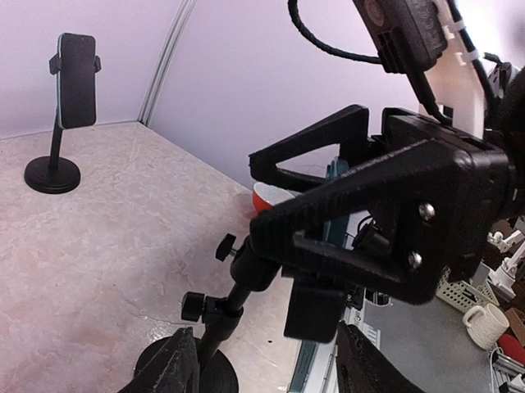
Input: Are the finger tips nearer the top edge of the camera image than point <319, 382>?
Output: Yes.
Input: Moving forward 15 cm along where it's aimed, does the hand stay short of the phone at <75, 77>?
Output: yes
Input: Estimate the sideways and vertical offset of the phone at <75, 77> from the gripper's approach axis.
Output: Shift 27.6 cm left and 9.6 cm up.
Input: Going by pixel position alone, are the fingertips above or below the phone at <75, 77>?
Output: In the photo, the fingertips are below the phone at <75, 77>.
